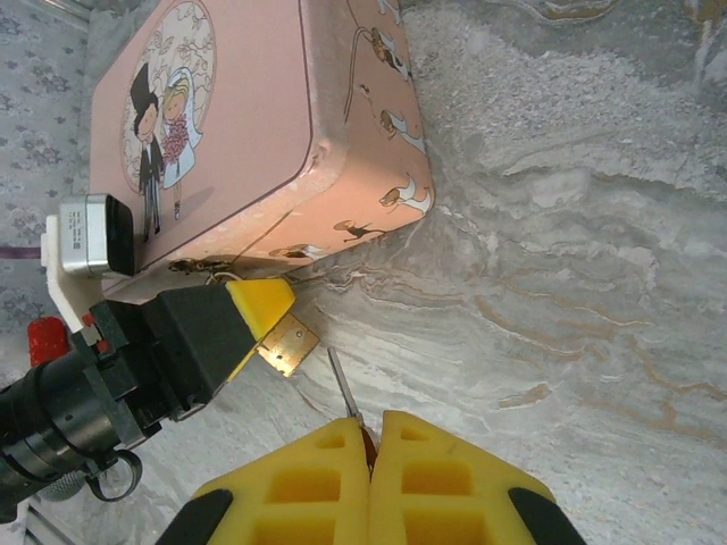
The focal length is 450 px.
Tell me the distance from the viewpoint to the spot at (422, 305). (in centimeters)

23.1

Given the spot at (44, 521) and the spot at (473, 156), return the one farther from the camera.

spot at (44, 521)

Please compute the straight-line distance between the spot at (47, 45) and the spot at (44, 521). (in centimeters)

67.3

